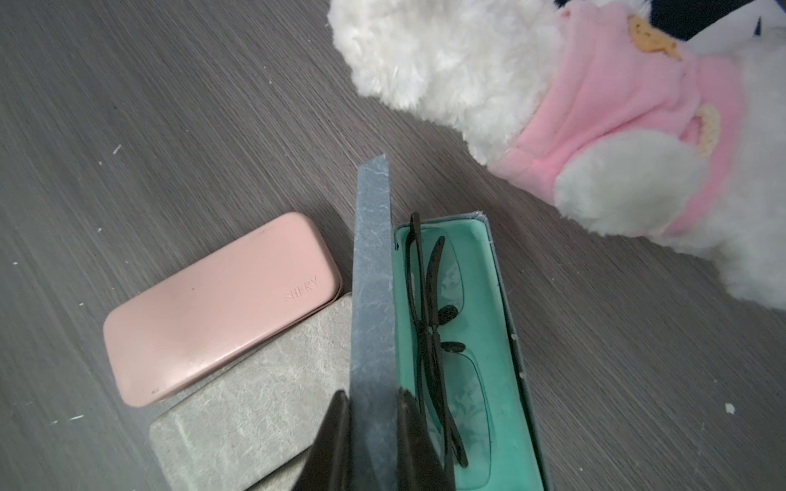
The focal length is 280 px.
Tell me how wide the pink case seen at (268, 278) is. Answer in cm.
~6.7 cm.
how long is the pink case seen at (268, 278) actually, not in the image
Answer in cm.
~16.2 cm.
